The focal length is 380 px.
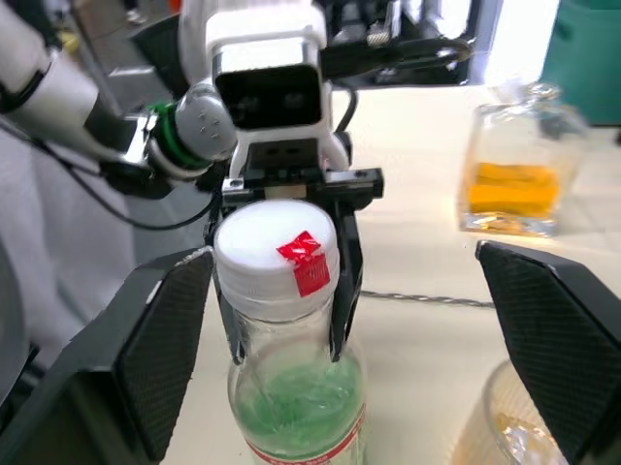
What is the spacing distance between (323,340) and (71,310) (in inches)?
36.82

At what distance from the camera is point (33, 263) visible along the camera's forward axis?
0.772 metres

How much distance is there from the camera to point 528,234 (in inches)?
15.36

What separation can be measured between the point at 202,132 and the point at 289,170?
150 millimetres

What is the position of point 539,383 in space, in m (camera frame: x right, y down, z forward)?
(0.047, 0.032, 0.077)

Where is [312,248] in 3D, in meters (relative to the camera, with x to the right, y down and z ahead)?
(0.001, 0.006, 0.108)

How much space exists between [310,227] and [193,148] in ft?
0.743

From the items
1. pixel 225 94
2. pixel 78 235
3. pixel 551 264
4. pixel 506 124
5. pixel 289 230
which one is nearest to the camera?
pixel 551 264

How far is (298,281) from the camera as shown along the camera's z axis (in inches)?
4.17

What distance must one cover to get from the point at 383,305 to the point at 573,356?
0.271 m

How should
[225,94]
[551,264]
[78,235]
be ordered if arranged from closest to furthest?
[551,264], [225,94], [78,235]

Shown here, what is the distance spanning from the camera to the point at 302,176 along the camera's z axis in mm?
176

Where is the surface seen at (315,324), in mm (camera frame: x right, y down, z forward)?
(2, 32, 127)

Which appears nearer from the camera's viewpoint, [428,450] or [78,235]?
[428,450]

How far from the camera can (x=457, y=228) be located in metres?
0.406

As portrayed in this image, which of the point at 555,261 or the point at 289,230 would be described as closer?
the point at 555,261

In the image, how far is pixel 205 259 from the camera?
94 mm

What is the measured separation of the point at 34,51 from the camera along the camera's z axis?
26.1 cm

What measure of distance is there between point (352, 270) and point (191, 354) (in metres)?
0.097

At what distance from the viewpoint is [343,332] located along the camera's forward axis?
157 millimetres

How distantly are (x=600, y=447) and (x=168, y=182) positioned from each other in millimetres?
342

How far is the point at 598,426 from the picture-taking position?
0.207 feet

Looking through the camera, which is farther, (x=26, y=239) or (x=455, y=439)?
(x=26, y=239)
